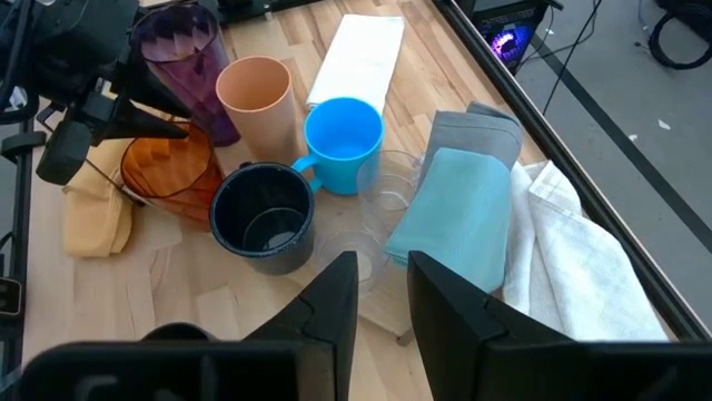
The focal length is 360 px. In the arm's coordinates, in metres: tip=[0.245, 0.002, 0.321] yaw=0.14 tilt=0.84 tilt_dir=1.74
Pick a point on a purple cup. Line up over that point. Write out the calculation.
Purple cup: pixel (176, 35)
Where the gripper would land: (370, 359)
Gap right in the picture: about -0.208 m
Gap up in the picture: about 0.304 m
Picture right, in the arm's axes = (cos(yaw), sin(yaw)) = (cos(0.14), sin(0.14)) = (0.990, 0.140)
Picture up, in the arm's axes = (-sin(yaw), cos(yaw)) = (-0.140, 0.990)
Move = gap right * picture right + gap up * picture up = -0.208 * (0.990, 0.140) + 0.304 * (-0.140, 0.990) = (-0.248, 0.272) m
New position = tip + move = (0.245, 0.002) + (-0.248, 0.272) = (-0.003, 0.274) m
Length of the move = sqrt((-0.248)^2 + 0.272^2) = 0.368 m
Lined up before moving (within 0.02 m)? 0.368 >= 0.02, so no
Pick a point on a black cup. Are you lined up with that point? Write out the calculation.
Black cup: pixel (263, 201)
Where the gripper would land: (370, 359)
Gap right in the picture: about -0.126 m
Gap up in the picture: about 0.167 m
Picture right, in the arm's axes = (cos(yaw), sin(yaw)) = (cos(0.14), sin(0.14)) = (0.990, 0.140)
Picture up, in the arm's axes = (-sin(yaw), cos(yaw)) = (-0.140, 0.990)
Move = gap right * picture right + gap up * picture up = -0.126 * (0.990, 0.140) + 0.167 * (-0.140, 0.990) = (-0.148, 0.148) m
New position = tip + move = (0.245, 0.002) + (-0.148, 0.148) = (0.097, 0.150) m
Length of the move = sqrt((-0.148)^2 + 0.148^2) = 0.209 m
Lined up (within 0.02 m)? 0.209 >= 0.02, so no
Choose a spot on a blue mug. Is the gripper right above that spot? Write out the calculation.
Blue mug: pixel (345, 121)
Where the gripper would land: (370, 359)
Gap right in the picture: about -0.028 m
Gap up in the picture: about 0.257 m
Picture right, in the arm's axes = (cos(yaw), sin(yaw)) = (cos(0.14), sin(0.14)) = (0.990, 0.140)
Picture up, in the arm's axes = (-sin(yaw), cos(yaw)) = (-0.140, 0.990)
Move = gap right * picture right + gap up * picture up = -0.028 * (0.990, 0.140) + 0.257 * (-0.140, 0.990) = (-0.064, 0.251) m
New position = tip + move = (0.245, 0.002) + (-0.064, 0.251) = (0.181, 0.253) m
Length of the move = sqrt((-0.064)^2 + 0.251^2) = 0.259 m
Lined up (within 0.02 m)? 0.259 >= 0.02, so no
